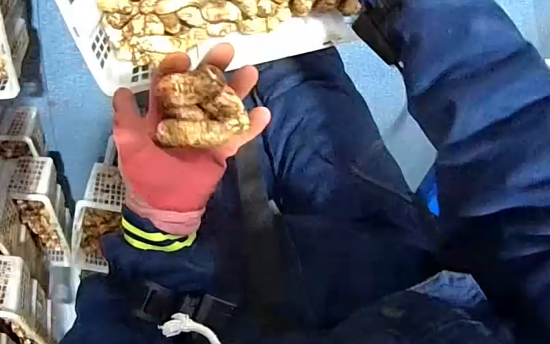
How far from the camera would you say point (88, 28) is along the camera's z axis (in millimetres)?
482

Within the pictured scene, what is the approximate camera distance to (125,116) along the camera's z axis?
0.286 meters

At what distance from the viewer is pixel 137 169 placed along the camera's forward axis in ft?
1.018

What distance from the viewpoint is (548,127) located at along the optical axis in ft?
0.838

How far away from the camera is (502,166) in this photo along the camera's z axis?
0.883 feet

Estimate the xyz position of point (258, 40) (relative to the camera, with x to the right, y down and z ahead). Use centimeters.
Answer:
(-2.2, -17.6, 55.2)

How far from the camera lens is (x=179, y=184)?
0.341 meters

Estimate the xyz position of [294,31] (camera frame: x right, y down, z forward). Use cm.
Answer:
(2.7, -18.6, 54.2)

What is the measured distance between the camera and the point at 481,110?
0.308 m

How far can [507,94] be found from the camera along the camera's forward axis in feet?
0.979

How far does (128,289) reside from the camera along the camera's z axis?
33.3cm
